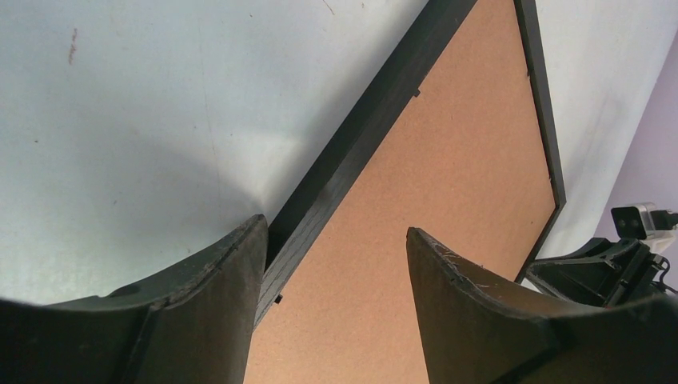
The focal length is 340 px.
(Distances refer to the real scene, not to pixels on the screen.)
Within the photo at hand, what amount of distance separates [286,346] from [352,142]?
10.8 cm

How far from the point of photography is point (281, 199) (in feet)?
0.511

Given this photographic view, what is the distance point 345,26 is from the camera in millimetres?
149

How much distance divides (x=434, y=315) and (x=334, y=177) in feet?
0.253

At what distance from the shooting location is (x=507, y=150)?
27.9 cm

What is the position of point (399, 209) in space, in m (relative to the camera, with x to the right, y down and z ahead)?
(0.035, 0.010, 0.206)

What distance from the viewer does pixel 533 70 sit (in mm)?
264

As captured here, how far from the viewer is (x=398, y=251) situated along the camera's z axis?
21.9 centimetres

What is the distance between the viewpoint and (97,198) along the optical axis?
0.356ft

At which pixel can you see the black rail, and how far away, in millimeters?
[352,152], 161 millimeters

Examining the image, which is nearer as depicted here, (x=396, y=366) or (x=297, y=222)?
(x=297, y=222)

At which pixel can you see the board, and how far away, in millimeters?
(448, 176), 231 millimeters

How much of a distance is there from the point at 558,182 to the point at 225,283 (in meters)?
0.402

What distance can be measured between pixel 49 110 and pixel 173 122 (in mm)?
32

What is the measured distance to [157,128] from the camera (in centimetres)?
11.4

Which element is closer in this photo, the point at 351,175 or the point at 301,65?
the point at 301,65

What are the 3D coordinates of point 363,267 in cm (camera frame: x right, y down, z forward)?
(1.3, 4.3, 19.9)

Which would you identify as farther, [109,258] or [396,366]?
[396,366]

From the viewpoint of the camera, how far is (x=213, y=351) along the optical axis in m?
0.084
